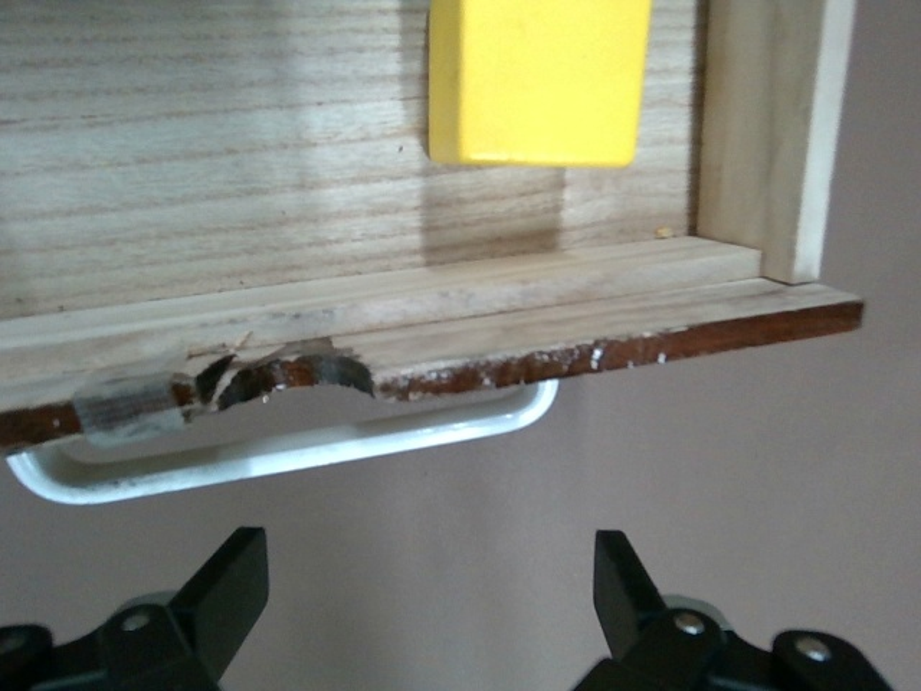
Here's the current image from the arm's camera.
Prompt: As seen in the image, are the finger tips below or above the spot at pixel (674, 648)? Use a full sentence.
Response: In the image, the finger tips are above the spot at pixel (674, 648).

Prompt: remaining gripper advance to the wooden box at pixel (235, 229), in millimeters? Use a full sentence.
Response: In the pointing direction, the distance still to close between the jaws and the wooden box at pixel (235, 229) is 22 mm.

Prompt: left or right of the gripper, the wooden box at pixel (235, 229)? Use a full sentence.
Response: Compared with the jaws, the wooden box at pixel (235, 229) is off to the left.

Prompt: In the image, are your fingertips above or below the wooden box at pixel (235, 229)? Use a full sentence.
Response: The fingertips appear below the wooden box at pixel (235, 229) in the image.

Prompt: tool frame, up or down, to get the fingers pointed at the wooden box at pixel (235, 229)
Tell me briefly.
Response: Shift up.

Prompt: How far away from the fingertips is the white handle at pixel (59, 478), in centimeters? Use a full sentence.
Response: The gap from the gripper tips to the white handle at pixel (59, 478) is around 11.0 cm.

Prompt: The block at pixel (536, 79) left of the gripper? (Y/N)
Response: N

